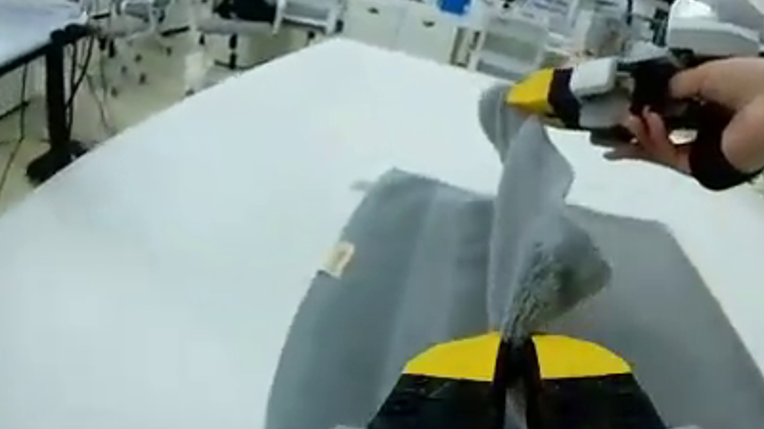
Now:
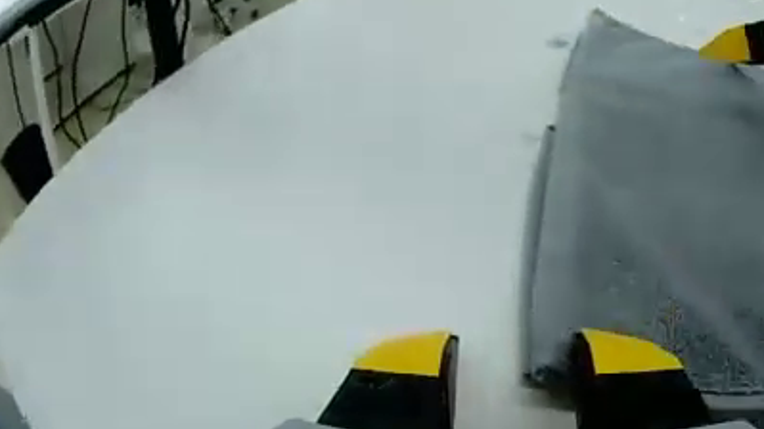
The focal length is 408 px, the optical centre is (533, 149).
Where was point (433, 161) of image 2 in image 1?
[233, 294]
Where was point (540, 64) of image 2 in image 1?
[341, 204]
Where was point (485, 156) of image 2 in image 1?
[270, 293]
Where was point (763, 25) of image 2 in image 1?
moved
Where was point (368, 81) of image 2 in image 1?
[200, 216]
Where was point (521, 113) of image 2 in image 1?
[305, 258]
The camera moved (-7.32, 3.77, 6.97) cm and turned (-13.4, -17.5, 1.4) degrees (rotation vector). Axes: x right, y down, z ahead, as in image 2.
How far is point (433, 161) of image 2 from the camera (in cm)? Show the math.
Match in image 1: (233, 294)
Lens distortion: too large to triangulate
Depth ≈ 19.8 cm
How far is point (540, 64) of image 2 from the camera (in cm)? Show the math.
Match in image 1: (341, 204)
Lens distortion: too large to triangulate
Depth ≈ 30.7 cm
